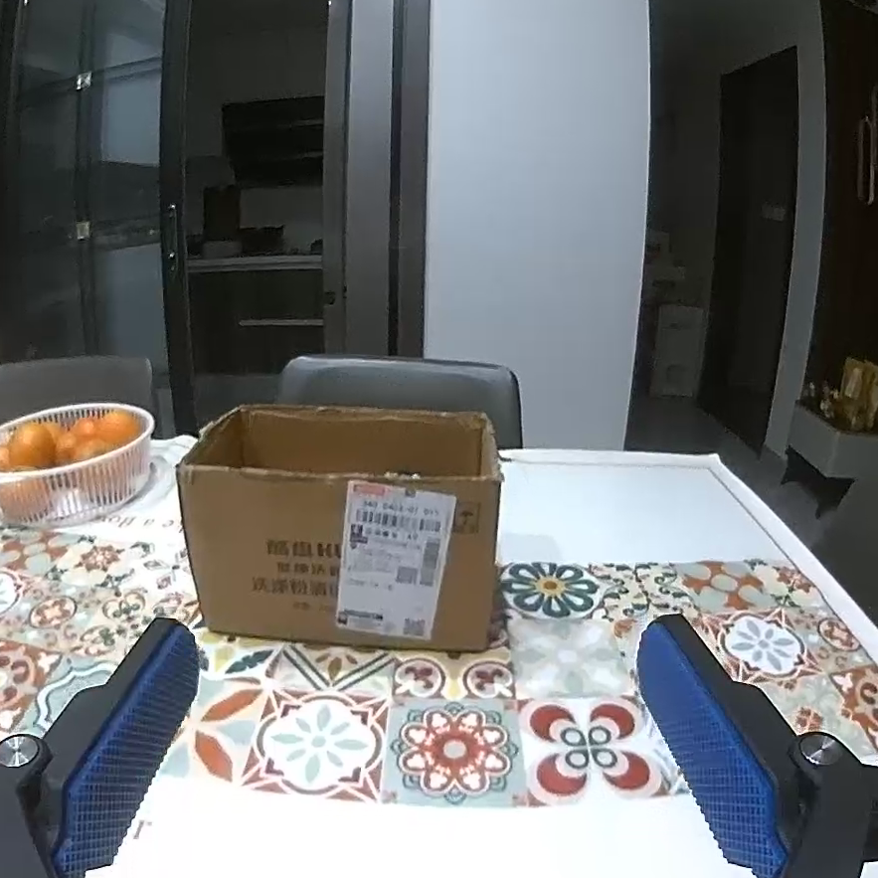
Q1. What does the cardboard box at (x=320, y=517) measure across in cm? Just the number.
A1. 22.6

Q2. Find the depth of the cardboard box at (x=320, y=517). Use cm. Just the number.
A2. 42.0

